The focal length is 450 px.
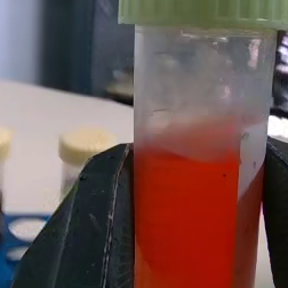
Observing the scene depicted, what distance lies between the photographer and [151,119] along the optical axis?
0.085 meters

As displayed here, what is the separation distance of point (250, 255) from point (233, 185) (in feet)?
0.060

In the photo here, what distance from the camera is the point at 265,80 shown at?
0.275 feet

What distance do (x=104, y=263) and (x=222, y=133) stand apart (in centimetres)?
3.3

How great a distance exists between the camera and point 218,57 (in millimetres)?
78

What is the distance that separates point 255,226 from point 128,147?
3.0 cm

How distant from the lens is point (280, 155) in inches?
3.37

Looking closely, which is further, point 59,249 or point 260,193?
point 260,193

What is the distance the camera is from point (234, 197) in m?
0.084

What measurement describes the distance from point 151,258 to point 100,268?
31 millimetres

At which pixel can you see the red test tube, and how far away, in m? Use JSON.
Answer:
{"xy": [187, 217], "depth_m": 0.085}

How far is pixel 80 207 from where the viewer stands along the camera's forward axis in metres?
0.073

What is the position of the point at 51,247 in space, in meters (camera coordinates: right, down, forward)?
(-0.013, 0.015, 0.066)

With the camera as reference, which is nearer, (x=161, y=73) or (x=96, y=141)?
(x=161, y=73)

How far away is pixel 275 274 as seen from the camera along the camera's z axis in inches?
3.39

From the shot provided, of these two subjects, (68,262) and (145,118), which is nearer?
(68,262)

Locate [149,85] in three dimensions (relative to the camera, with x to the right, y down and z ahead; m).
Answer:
(0.001, -0.011, 0.084)

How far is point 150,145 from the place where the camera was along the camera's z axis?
86mm
